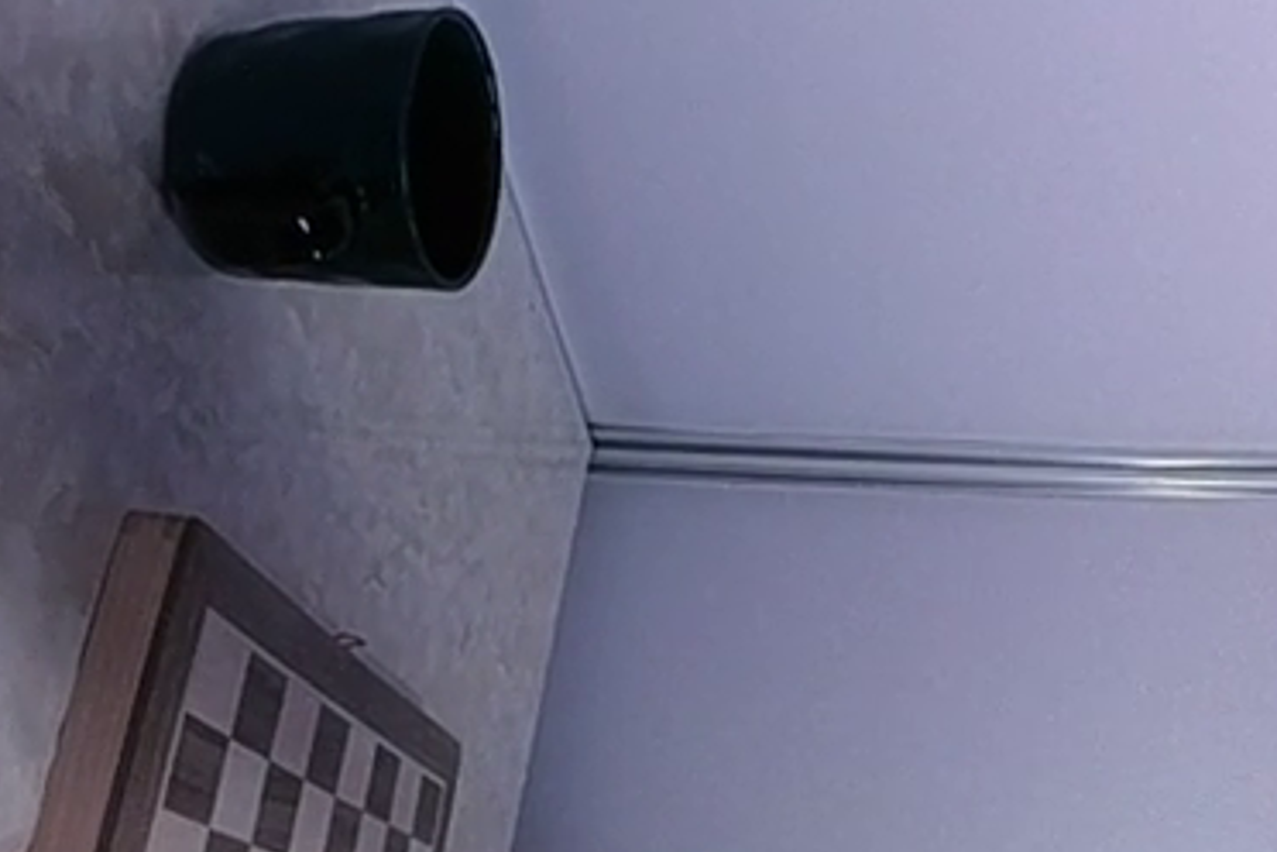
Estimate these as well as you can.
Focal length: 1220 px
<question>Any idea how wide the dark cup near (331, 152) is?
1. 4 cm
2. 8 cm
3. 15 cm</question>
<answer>2. 8 cm</answer>
